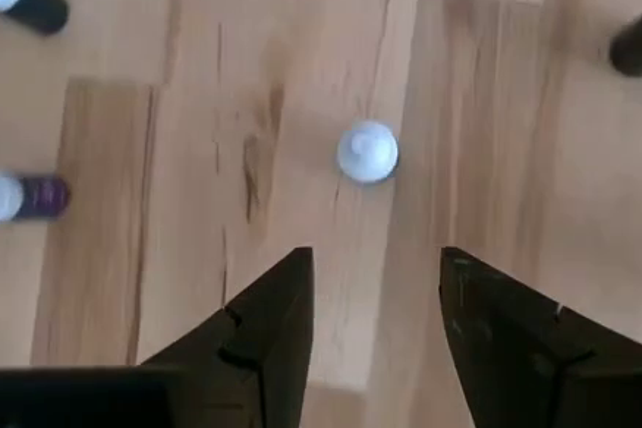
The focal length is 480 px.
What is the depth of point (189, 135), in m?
0.178
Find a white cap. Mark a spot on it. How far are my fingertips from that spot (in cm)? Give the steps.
Where the fingertips would meet: at (377, 266), depth ≈ 10.9 cm
White cap: at (368, 153), depth ≈ 13.5 cm
Ahead = object depth − fingertip depth = 13.5 − 10.9 = 2.6 cm
Right of the fingertips ≈ 0.0 cm
Down from the fingertips ≈ -2.8 cm
Straight-line distance = √(ahead² + right² + down²) = √(2.6² + 0.0² + (-2.8)²) = 3.8 cm
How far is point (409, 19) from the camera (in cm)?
17.0
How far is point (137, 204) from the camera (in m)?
0.180
